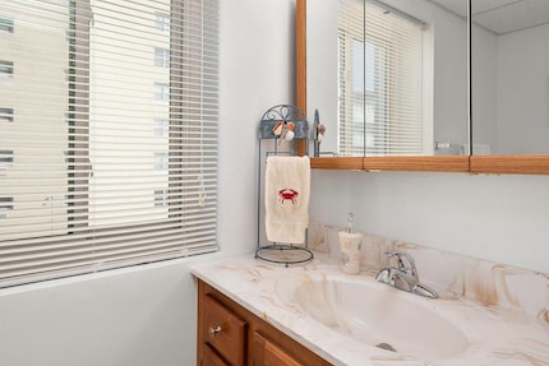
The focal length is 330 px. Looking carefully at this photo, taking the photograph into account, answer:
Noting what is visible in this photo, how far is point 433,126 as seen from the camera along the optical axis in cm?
103

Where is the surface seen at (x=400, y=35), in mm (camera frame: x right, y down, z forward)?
(408, -496, 1109)

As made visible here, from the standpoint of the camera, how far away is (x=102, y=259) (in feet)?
3.50

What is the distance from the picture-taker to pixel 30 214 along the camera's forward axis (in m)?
0.91

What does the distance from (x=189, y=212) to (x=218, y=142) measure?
0.30 meters

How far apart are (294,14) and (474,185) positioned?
1.00 meters

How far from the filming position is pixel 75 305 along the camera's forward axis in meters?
0.99

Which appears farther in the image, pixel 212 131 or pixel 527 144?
pixel 212 131

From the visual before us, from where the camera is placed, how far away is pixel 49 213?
95 cm

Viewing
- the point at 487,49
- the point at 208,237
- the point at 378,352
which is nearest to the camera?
the point at 378,352

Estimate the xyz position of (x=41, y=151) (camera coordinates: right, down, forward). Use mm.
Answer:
(-719, -98, 921)

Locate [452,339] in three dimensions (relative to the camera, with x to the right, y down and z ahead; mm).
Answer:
(440, 391, 935)

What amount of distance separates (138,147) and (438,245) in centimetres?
107

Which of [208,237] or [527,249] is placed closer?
[527,249]

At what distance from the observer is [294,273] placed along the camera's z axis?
121 centimetres

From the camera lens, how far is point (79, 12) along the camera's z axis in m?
0.95

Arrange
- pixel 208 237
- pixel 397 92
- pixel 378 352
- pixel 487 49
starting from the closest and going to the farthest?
pixel 378 352 → pixel 487 49 → pixel 397 92 → pixel 208 237

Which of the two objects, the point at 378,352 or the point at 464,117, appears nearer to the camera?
the point at 378,352

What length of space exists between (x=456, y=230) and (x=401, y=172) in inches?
9.9

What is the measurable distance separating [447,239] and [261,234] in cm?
69

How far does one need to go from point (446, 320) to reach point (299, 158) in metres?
0.66

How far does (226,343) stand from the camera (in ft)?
3.53

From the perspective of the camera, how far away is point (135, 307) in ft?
3.67
